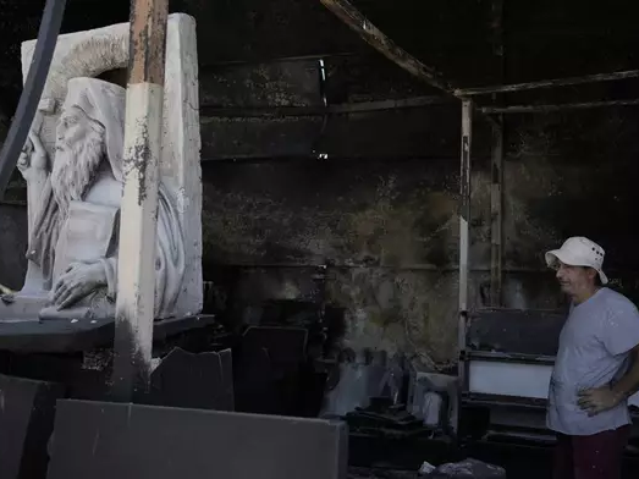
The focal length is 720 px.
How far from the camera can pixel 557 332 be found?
406 cm

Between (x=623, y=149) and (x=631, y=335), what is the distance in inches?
107

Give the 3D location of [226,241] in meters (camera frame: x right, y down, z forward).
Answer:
(-0.83, 0.02, 6.47)

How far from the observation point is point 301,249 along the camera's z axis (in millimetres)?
6228

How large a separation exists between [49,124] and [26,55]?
0.40m

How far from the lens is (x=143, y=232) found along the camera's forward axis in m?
2.06

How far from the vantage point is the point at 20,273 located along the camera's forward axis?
6048 mm

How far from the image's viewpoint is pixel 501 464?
14.2 ft

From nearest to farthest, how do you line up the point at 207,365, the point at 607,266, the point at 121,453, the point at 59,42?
the point at 121,453 → the point at 207,365 → the point at 59,42 → the point at 607,266

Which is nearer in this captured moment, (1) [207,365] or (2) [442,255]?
(1) [207,365]

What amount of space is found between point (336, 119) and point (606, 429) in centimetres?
391

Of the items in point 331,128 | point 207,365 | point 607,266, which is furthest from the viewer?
point 331,128

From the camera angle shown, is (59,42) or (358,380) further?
(358,380)

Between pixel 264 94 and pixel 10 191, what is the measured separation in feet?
7.62

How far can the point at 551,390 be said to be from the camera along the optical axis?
2994 mm

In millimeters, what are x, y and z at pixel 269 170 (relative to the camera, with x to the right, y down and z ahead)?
(-443, -611, 6364)

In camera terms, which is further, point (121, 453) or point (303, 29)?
point (303, 29)

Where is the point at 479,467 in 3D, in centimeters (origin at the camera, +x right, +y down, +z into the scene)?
(69, 98, 307)

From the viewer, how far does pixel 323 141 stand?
612cm

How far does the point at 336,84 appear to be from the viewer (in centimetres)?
614

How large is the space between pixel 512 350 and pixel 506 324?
153mm

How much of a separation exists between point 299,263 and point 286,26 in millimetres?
2096

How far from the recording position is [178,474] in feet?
6.10
